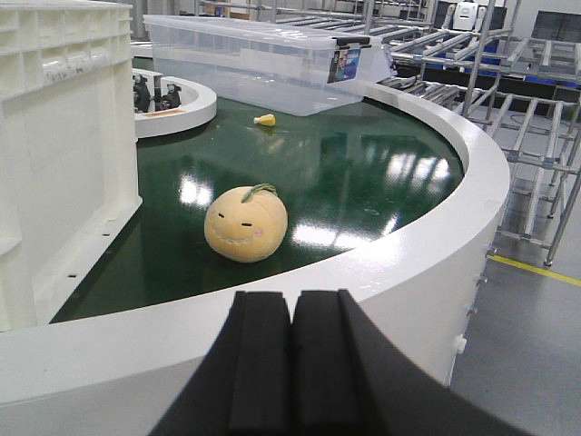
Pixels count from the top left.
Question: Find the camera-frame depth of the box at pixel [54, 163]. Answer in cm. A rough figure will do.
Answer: 37 cm

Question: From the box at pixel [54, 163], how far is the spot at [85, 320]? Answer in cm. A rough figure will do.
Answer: 14 cm

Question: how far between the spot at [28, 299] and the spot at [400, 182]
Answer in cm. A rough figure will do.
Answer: 54 cm

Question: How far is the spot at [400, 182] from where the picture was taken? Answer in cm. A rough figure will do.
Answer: 70 cm

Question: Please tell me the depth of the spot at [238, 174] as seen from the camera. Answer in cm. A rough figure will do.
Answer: 68 cm

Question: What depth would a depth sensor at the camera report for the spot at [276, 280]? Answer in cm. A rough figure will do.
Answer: 36 cm

